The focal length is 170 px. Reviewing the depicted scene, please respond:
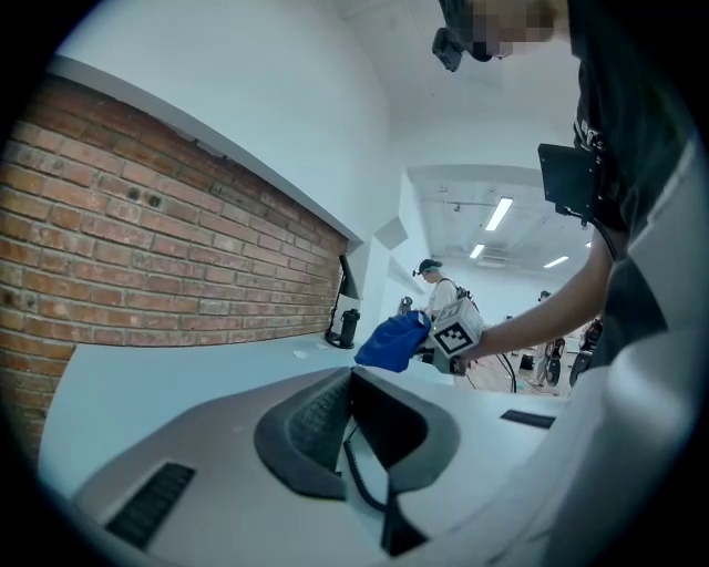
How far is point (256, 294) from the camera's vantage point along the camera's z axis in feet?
2.12

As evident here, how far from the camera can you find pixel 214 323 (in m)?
0.49

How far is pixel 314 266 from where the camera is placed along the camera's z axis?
0.94 meters

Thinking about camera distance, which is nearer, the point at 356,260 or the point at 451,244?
the point at 356,260

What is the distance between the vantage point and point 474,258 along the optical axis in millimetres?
5105

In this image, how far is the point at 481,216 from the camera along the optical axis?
126.28 inches

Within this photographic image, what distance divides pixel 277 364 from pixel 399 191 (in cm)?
128.3

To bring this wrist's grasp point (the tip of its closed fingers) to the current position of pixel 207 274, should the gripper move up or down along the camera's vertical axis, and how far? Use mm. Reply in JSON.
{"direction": "up", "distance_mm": 80}

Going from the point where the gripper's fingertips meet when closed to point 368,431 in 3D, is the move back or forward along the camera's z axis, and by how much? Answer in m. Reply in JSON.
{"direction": "back", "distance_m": 0.027}

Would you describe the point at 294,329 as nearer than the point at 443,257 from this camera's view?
Yes

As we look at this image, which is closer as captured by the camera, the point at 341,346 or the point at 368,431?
the point at 368,431

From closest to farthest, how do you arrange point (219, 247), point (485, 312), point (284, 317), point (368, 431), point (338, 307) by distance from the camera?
point (368, 431) < point (219, 247) < point (284, 317) < point (338, 307) < point (485, 312)

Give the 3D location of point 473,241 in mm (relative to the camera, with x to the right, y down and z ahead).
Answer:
(3654, -1227, 4451)

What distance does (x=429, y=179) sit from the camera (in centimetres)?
132.8

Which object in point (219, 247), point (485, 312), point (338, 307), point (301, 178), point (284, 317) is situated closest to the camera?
point (219, 247)

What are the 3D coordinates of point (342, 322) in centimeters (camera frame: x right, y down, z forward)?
(-6.8, 23.3, 92.4)

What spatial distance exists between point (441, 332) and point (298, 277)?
0.74 metres

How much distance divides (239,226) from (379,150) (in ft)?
4.07

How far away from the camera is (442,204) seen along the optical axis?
3239mm

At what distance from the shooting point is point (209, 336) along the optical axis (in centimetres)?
48.1

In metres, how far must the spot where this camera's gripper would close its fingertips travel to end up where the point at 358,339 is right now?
1.09

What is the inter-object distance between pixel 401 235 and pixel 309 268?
824 millimetres

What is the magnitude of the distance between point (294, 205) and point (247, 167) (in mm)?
296

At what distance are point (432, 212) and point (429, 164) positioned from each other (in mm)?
2817

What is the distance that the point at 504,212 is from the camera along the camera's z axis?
271.6 centimetres

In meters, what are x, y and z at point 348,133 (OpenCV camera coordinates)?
(-0.038, -0.871, 0.789)

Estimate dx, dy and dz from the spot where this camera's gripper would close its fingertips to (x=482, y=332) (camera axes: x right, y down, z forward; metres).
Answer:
(0.238, 0.045, 0.159)
